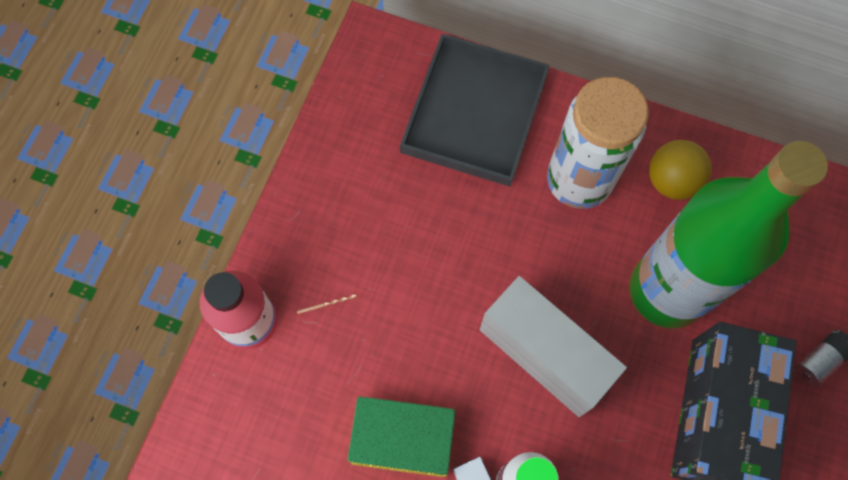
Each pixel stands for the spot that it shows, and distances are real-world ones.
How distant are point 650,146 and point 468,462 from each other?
0.36 meters

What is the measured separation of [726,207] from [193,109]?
1.40m

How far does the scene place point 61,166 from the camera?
1762 millimetres

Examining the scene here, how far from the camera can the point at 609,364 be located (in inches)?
28.74

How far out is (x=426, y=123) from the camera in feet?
2.85

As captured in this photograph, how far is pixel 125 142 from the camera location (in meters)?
1.78

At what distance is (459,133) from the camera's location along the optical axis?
0.87 meters

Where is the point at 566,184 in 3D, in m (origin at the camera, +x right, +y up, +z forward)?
(0.131, 0.051, 0.801)

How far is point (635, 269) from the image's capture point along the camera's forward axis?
81.0 cm

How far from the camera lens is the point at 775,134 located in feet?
3.41

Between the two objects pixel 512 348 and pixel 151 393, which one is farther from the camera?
pixel 151 393

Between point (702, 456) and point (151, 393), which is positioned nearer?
point (702, 456)

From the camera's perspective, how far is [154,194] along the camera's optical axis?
1.74m

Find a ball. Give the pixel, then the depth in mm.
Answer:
(680, 169), 800 mm

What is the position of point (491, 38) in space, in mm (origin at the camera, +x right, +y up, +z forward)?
(83, 249, 1075)

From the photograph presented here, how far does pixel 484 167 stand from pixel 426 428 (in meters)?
0.26

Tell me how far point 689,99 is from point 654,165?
0.852 feet

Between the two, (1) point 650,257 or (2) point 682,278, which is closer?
(2) point 682,278
